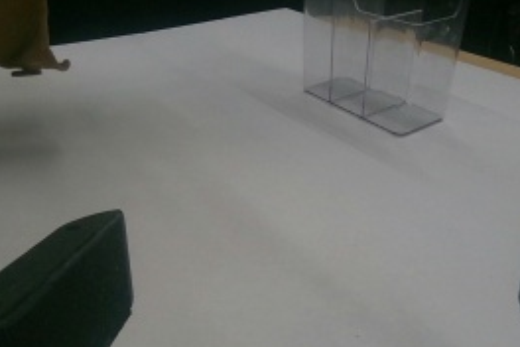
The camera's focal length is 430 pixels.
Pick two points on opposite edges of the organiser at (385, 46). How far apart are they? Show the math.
Physical size ~ 13.0 cm
Edge pixels: (304, 41), (456, 64)
Size in the image = sqrt((456 - 304)**2 + (64 - 41)**2) = 154 px
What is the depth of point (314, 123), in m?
0.361
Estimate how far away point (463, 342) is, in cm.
18.2
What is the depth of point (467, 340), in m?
0.183
